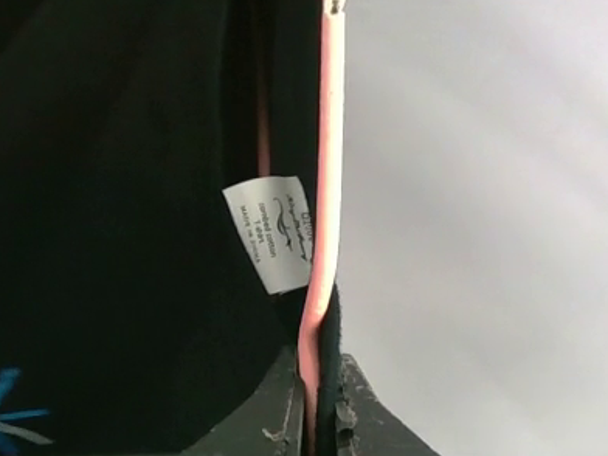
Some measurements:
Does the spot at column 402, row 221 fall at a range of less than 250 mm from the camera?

No

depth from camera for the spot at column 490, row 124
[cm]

Approx. 42.9 cm

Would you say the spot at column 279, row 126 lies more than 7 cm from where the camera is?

Yes

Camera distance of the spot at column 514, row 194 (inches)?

Approx. 17.5 in

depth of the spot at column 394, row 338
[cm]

Approx. 54.0 cm

